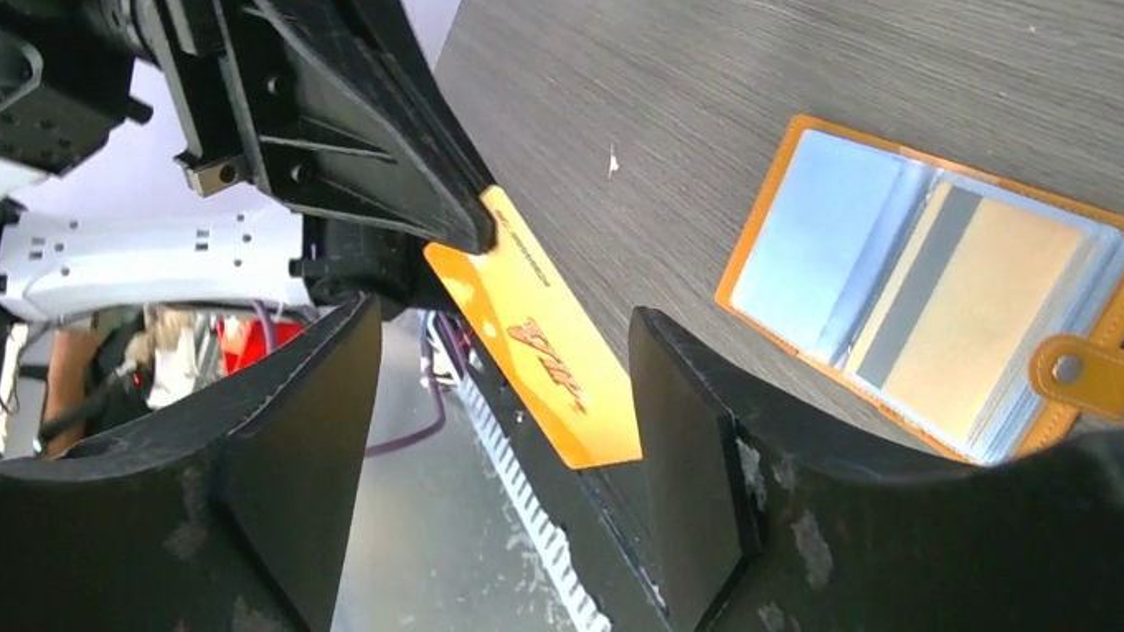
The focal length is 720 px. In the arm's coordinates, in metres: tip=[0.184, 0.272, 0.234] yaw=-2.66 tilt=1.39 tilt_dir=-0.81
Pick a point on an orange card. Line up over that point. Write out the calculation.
Orange card: pixel (543, 360)
Going straight down, the gripper lands at: (981, 399)
Error right in the image ≈ -0.043 m
Error up in the image ≈ 0.003 m
Image right, in the arm's axes = (cos(yaw), sin(yaw)) = (cos(-2.66), sin(-2.66)) = (-0.886, -0.463)
Image up, in the arm's axes = (-sin(yaw), cos(yaw)) = (0.463, -0.886)
Move = error right · image right + error up · image up = -0.043 · (-0.886, -0.463) + 0.003 · (0.463, -0.886) = (0.039, 0.017) m
Goal = tip + move = (0.184, 0.272) + (0.039, 0.017) = (0.223, 0.289) m
Length of the move = √(0.039² + 0.017²) = 0.043 m
Lined up to begin with (within 0.02 m)? 0.043 ≥ 0.02, so no
